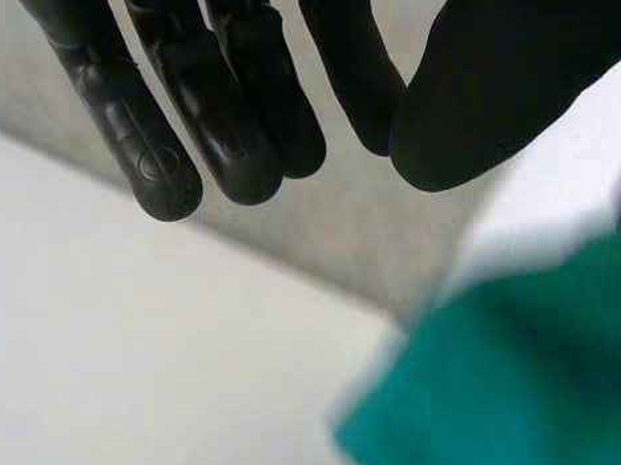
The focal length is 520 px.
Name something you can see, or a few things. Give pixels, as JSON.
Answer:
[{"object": "green cloth", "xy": [569, 403]}]

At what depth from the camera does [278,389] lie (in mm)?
479

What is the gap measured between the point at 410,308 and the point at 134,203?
1.060 ft

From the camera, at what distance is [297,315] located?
528mm

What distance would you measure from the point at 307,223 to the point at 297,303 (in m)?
0.089

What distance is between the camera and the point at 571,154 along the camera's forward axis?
1.449 feet

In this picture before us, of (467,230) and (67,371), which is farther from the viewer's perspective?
(467,230)

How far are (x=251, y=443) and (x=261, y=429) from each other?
13 mm

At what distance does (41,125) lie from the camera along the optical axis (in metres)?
0.534

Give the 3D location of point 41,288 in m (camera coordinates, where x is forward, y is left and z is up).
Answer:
(0.461, 0.239, -0.050)

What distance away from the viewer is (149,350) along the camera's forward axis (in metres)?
0.464

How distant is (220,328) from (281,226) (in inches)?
5.32

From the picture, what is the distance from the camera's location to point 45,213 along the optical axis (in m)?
0.502

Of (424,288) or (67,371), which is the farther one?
(424,288)

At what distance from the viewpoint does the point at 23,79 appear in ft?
1.703

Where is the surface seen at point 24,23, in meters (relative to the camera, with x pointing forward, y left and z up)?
(0.502, 0.284, 0.208)

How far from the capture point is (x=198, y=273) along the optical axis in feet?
1.697

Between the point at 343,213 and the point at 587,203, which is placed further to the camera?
the point at 343,213
